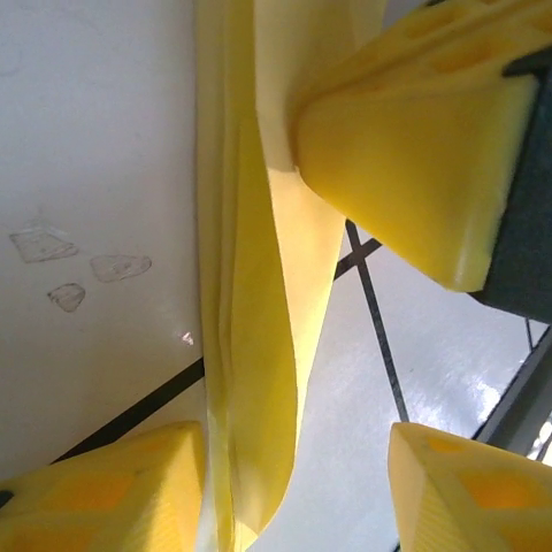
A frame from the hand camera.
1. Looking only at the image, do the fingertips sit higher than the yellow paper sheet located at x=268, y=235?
No.
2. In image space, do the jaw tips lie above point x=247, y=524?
Yes.
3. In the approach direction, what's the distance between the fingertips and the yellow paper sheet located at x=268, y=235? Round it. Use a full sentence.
Along the tool axis, the yellow paper sheet sits beyond the tool tip by 2 centimeters.
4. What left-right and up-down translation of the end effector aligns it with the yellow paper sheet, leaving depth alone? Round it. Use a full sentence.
The sideways and vertical offset from the gripper's axis to the yellow paper sheet is 1 centimeter left and 4 centimeters up.
